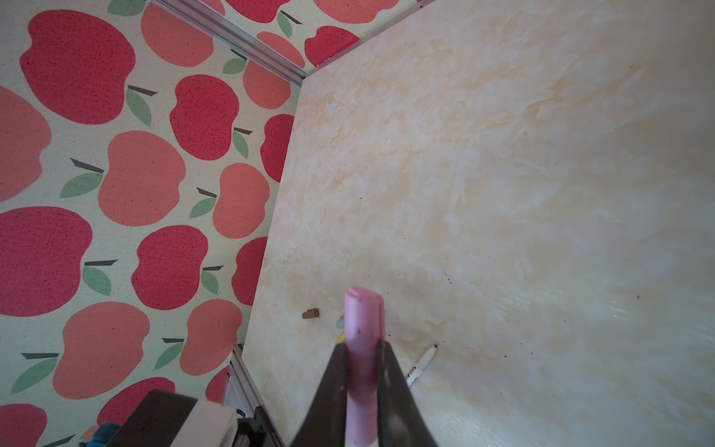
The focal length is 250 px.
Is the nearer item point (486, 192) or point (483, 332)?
point (483, 332)

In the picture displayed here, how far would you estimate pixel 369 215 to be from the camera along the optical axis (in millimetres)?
385

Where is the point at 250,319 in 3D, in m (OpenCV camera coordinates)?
(-0.283, 0.256, 0.641)

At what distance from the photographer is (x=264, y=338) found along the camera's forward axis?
22.44 inches

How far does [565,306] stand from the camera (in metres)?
0.199

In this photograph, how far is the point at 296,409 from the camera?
43.2 cm

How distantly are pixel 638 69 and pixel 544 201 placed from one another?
0.365 ft

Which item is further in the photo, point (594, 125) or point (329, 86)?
point (329, 86)

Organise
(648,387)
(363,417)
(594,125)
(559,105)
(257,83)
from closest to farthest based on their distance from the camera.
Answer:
(363,417) < (648,387) < (594,125) < (559,105) < (257,83)

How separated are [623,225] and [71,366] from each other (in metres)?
0.869

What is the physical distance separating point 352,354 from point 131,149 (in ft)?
2.180

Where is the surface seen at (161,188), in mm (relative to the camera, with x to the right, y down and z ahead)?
(-446, -50, 556)

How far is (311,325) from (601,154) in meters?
0.438

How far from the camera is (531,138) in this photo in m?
0.239

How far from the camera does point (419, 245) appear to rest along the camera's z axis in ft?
1.014

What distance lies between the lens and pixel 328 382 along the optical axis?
71 millimetres

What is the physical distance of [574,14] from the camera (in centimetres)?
23.1

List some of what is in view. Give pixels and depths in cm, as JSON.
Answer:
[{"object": "pink cap", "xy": [362, 321], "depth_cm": 8.7}]
